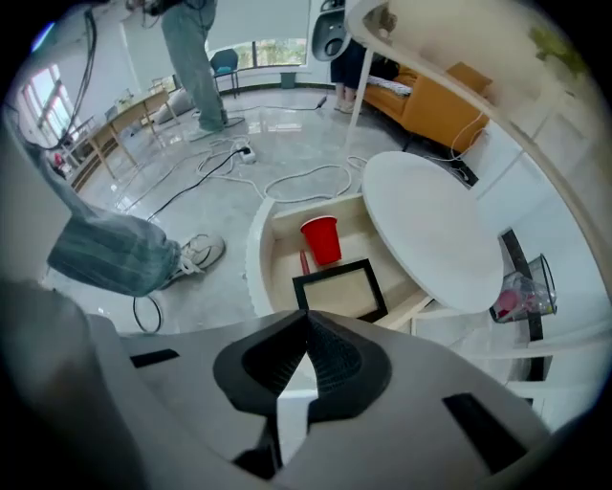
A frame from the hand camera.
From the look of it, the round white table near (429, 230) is 22.4 centimetres from the camera.
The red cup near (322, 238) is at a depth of 26.4 centimetres.
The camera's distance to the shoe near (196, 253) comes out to 32.5 centimetres.
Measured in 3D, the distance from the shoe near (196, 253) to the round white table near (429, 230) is 52.9 centimetres.
